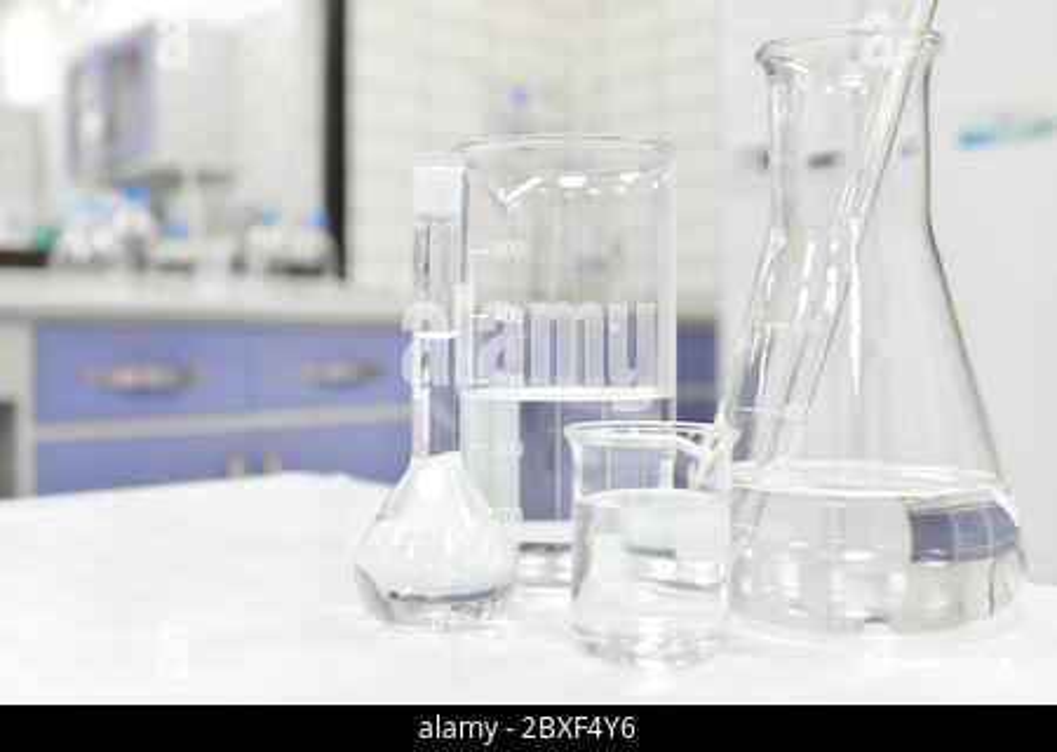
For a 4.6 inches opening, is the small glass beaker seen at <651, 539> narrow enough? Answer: yes
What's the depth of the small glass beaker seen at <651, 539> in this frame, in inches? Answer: 19.1 inches, roughly.
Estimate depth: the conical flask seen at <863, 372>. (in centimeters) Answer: It's 53.1 centimeters away.
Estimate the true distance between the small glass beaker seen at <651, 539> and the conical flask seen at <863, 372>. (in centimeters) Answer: Close to 9.4 centimeters.
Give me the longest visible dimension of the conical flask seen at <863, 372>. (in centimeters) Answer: Best guess, 18.4 centimeters.
